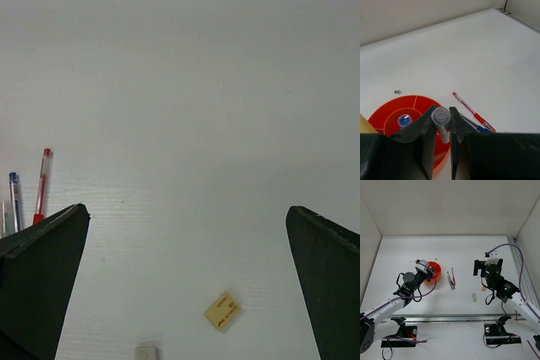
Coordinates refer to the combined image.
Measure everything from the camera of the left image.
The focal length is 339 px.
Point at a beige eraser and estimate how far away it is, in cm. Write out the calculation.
Position in the image: (222, 311)
Endpoints: (210, 323), (234, 299)
Span in pixels = sqrt((234 - 210)^2 + (323 - 299)^2) = 34 px
Actual span ≈ 3.3 cm
Distance from the camera = focal length * actual span / span in pixels = 339 * 3.3 / 34 = 32.9 cm
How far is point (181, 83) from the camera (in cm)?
46.1
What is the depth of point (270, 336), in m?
0.337
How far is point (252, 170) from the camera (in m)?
0.410
